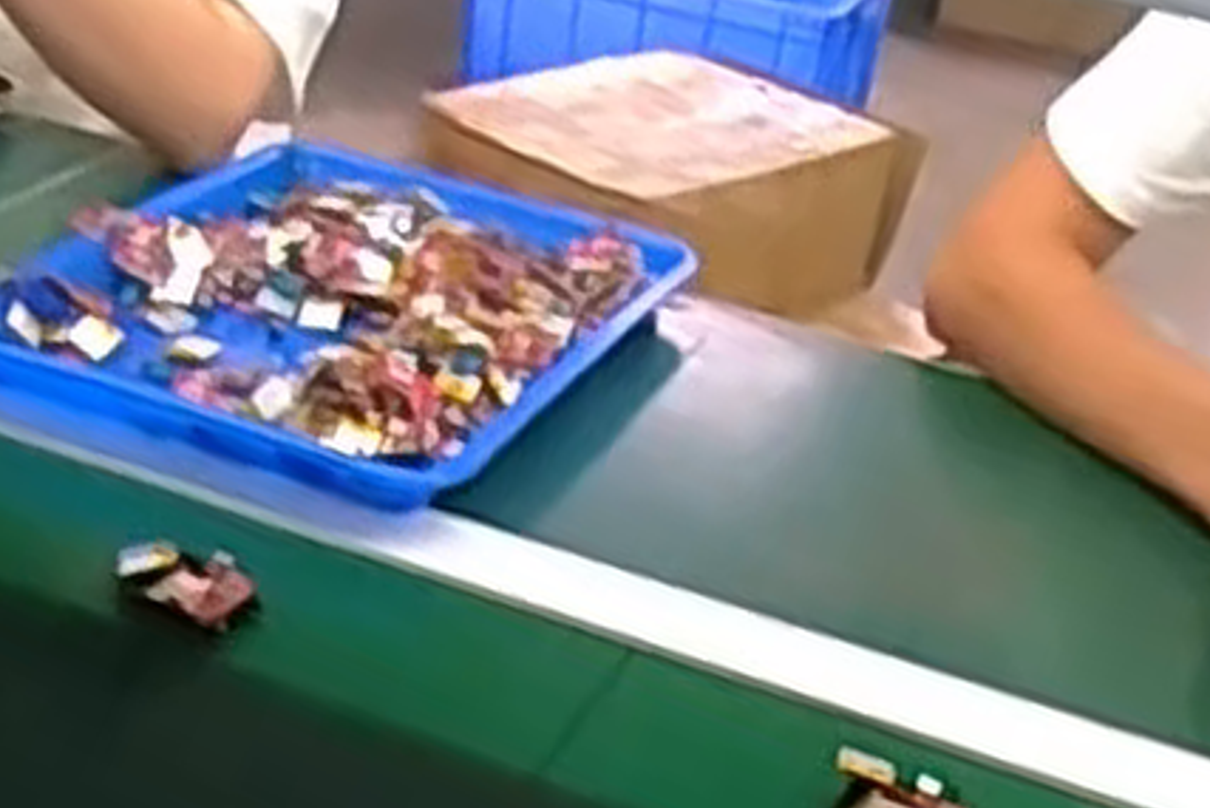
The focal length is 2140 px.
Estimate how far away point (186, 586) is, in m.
0.796
